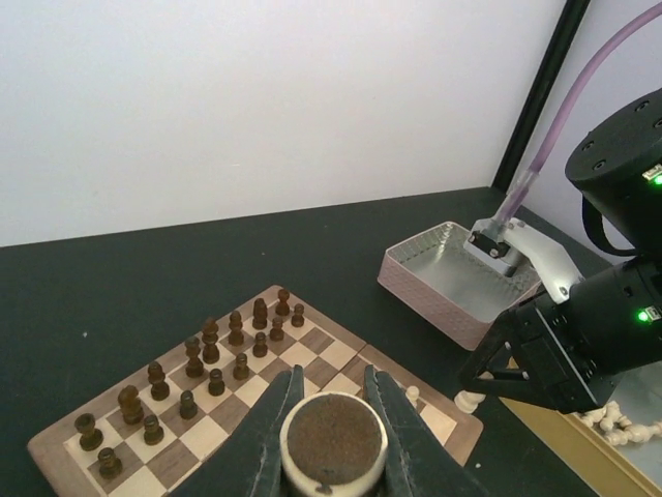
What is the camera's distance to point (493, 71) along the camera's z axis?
2.556 ft

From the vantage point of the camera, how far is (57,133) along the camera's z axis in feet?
1.70

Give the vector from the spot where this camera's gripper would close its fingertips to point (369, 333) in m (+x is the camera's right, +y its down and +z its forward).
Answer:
(0.045, 0.070, 0.410)

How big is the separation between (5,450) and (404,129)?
0.71 metres

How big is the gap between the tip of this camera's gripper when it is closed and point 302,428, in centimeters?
3.3

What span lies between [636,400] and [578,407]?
1.150 ft

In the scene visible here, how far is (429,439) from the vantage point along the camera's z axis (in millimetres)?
61

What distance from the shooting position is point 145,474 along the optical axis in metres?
0.32

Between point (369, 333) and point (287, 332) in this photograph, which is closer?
point (287, 332)

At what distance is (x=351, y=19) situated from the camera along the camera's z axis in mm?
599

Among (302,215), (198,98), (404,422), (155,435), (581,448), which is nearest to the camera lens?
(404,422)

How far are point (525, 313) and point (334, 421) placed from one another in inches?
8.13

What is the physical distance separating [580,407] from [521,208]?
725mm

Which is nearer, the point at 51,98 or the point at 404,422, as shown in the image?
the point at 404,422

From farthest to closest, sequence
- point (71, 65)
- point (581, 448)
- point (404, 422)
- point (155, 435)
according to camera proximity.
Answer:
point (71, 65) → point (581, 448) → point (155, 435) → point (404, 422)

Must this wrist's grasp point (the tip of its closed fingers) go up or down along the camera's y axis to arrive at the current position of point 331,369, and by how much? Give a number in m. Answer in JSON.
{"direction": "down", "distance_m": 0.089}

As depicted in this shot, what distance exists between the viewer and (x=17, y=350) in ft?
1.37

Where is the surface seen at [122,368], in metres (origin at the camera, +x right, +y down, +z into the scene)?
(-0.218, 0.121, 0.416)

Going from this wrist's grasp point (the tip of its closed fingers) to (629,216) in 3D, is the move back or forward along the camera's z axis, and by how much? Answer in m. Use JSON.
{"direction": "forward", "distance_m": 0.085}

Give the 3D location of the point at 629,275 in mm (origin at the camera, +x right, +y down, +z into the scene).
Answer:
(162, 13, 219)

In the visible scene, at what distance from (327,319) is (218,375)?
0.495ft

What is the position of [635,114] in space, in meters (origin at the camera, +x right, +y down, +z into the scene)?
(0.142, -0.064, 0.187)

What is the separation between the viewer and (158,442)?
0.34m

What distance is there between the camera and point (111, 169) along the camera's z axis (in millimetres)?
571

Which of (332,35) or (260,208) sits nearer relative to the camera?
(332,35)

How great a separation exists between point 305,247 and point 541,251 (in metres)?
0.42

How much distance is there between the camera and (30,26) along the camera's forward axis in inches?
17.63
